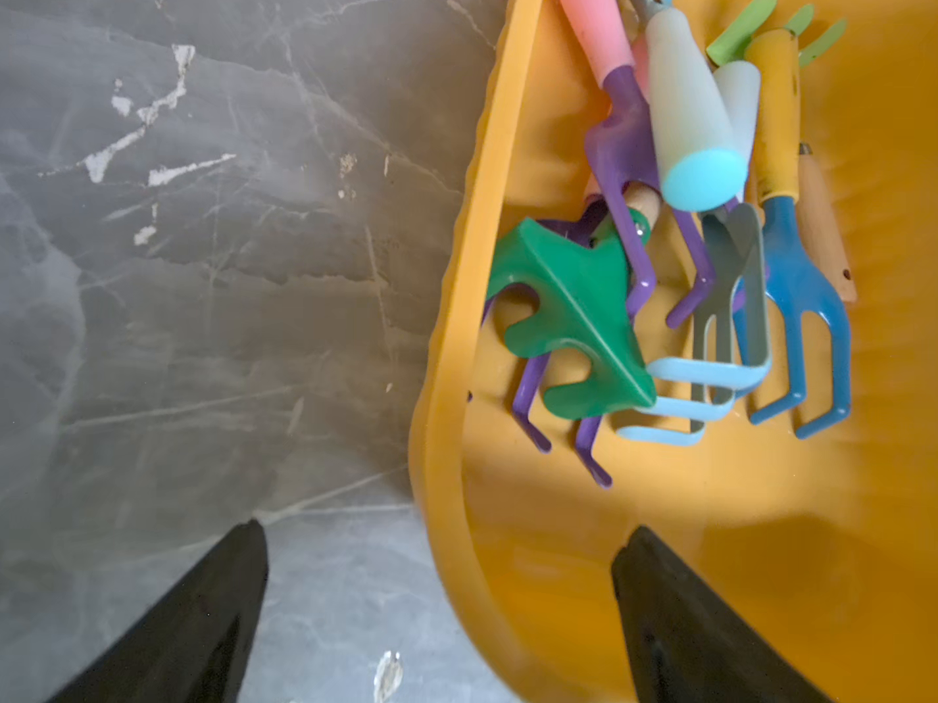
* **the glossy storage box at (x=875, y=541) offset left or right of the fingertips:** Right: 0.200 metres
* **the glossy storage box depth:** 0.200 metres
